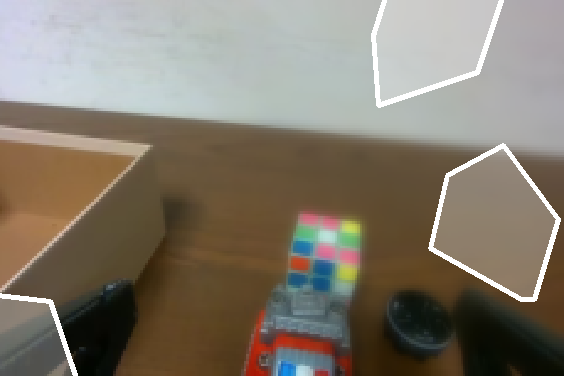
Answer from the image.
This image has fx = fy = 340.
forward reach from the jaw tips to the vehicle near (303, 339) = 7 centimeters
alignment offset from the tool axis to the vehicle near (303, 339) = right by 1 centimeter, down by 9 centimeters
